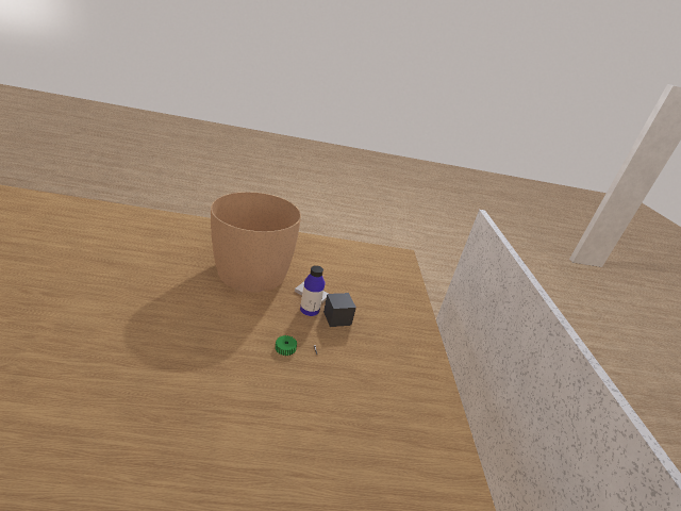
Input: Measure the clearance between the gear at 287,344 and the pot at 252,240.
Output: 0.174 m
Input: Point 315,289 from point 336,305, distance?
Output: 0.064 m
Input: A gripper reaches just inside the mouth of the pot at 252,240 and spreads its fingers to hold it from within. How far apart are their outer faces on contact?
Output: 0.216 m
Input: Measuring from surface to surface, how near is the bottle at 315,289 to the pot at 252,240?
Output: 0.078 m
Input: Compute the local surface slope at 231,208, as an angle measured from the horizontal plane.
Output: 88 degrees
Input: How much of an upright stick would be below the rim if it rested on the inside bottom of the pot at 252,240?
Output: 0.182 m
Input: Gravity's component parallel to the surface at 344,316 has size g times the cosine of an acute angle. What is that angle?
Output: 0 degrees
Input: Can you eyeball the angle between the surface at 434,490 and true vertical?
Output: 90 degrees
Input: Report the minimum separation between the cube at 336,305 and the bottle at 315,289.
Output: 0.010 m
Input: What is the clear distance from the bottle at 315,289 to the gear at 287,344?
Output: 0.102 m
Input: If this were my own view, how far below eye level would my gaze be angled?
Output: 31 degrees
